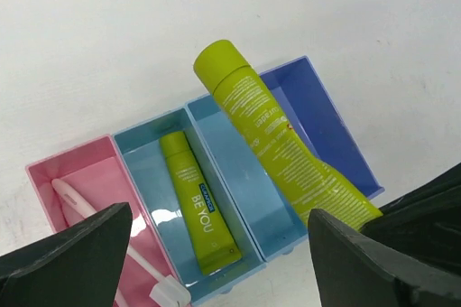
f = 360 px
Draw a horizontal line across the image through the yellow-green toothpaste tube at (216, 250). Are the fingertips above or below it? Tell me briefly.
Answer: The fingertips appear above the yellow-green toothpaste tube at (216, 250) in the image.
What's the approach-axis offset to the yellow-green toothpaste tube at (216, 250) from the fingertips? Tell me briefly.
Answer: I'd say 9.1 cm.
